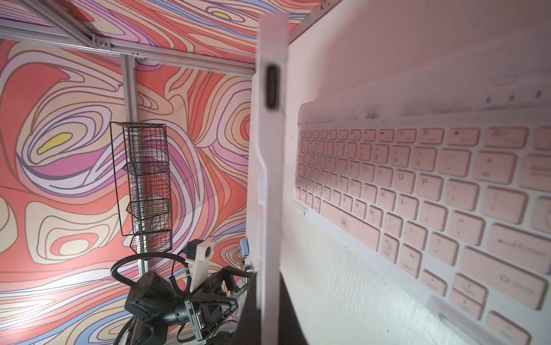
The pink keypad near (417, 194) is how far from the camera (cm)? A rough figure will do. -> Around 14 centimetres.
Point (141, 235) is how far from the camera (cm)? A rough figure will do. -> Around 64 centimetres.
Point (208, 127) is how far from the camera (cm)? A rough figure will do. -> Around 67 centimetres.
Point (442, 198) is how far from the camera (cm)? A rough figure will do. -> Around 12 centimetres.
